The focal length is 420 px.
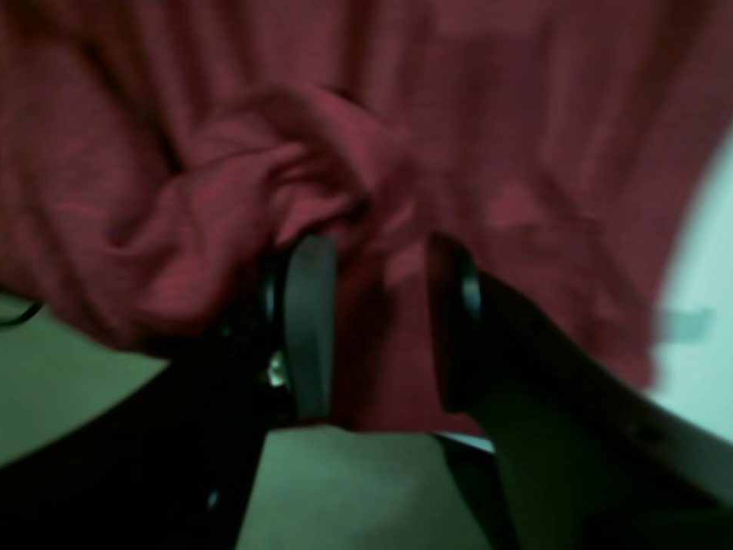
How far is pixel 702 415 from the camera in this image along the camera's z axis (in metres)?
0.162

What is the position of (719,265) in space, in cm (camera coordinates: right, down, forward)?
(12.5, -0.3, 14.4)

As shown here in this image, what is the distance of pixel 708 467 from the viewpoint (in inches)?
1.79

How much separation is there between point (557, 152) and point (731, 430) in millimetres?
144

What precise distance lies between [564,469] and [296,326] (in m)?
0.052

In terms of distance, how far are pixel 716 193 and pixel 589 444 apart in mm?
128

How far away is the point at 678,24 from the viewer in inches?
4.65

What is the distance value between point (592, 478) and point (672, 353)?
13.0 cm

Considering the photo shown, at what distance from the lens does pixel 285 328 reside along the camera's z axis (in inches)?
3.32

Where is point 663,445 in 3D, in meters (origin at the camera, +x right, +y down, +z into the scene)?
(0.036, 0.020, 0.049)

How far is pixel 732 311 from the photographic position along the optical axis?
0.489 feet

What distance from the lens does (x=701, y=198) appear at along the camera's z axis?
136mm

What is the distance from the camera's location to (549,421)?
0.064 metres

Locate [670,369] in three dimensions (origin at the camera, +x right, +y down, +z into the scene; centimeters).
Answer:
(11.6, 3.6, 15.6)

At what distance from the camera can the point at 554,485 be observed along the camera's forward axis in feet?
0.211

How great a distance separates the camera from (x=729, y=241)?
14.1 cm
